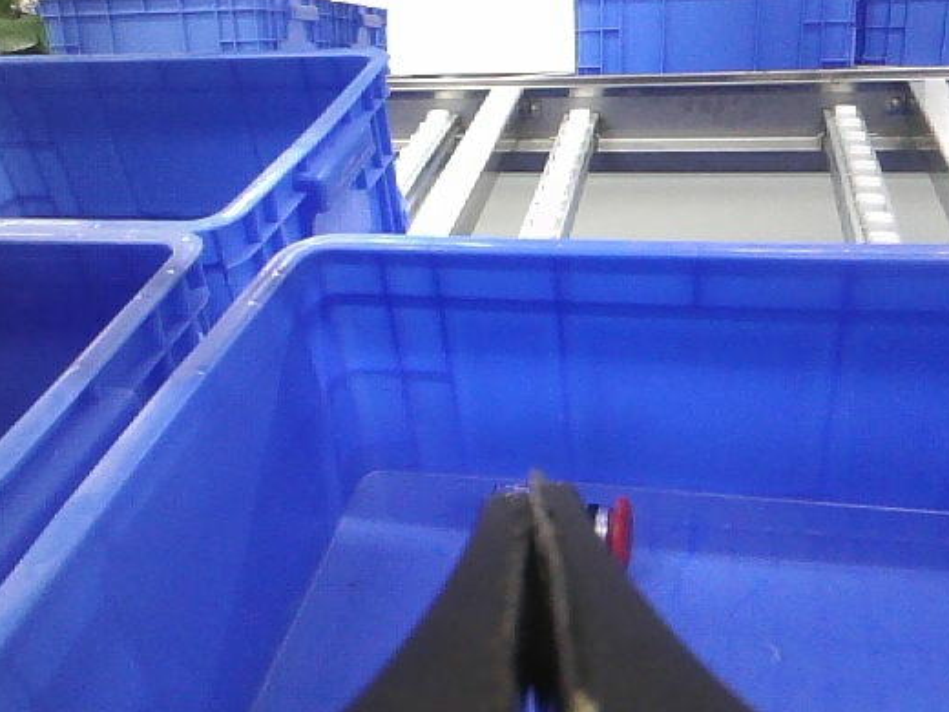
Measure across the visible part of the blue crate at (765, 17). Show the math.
Physical span: about 41.6 cm
Edges: (577, 27), (854, 15)
Span in pixels = sqrt((854 - 577)^2 + (27 - 15)^2) = 277 px
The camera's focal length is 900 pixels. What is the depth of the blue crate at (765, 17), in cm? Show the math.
Distance = focal length * physical span / span in pixels = 900 * 41.6 / 277 = 135.2 cm
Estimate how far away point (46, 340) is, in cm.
54.3
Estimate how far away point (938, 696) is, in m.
0.404
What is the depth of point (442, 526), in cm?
51.1
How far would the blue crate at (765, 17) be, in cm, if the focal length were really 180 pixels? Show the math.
Distance = focal length * physical span / span in pixels = 180 * 41.6 / 277 = 27.0 cm
